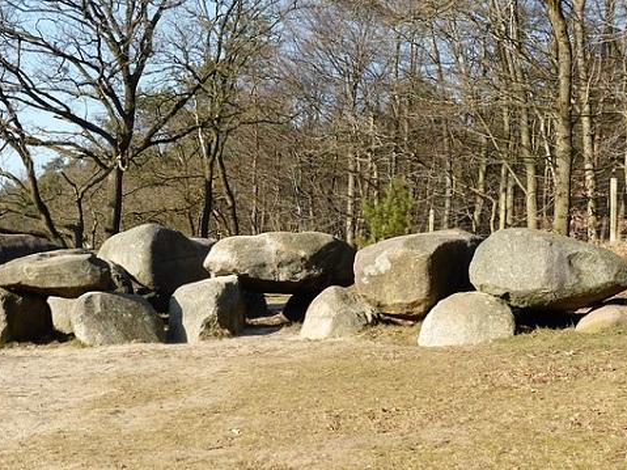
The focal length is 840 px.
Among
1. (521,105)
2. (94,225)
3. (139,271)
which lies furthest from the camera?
(94,225)

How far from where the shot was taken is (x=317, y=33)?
89.8 ft

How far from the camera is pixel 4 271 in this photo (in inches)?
504

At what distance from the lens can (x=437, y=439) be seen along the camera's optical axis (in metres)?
6.54

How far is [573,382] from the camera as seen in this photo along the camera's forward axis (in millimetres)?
7764

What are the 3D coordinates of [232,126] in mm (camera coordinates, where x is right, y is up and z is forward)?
(-2534, 3392, 26030)

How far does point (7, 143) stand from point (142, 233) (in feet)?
24.0

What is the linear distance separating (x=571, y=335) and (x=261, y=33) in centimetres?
1589

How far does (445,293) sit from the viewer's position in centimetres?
1188

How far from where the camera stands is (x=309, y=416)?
24.7 ft

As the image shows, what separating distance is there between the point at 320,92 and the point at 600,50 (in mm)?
9621

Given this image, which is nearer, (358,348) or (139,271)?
(358,348)

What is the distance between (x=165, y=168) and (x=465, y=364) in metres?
22.4

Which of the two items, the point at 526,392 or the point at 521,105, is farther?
the point at 521,105

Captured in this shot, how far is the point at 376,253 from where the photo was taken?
39.9ft

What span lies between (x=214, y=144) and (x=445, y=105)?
8.36 metres

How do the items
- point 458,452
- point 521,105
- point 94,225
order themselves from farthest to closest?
point 94,225
point 521,105
point 458,452

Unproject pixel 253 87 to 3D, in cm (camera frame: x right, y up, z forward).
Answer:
(-193, 474, 2673)

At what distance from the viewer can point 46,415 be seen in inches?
323

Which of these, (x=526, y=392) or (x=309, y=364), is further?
(x=309, y=364)

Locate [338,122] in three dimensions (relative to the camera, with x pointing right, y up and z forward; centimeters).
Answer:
(78, 352, 2612)

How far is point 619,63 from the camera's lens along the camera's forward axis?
20727 mm

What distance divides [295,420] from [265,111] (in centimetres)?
1974
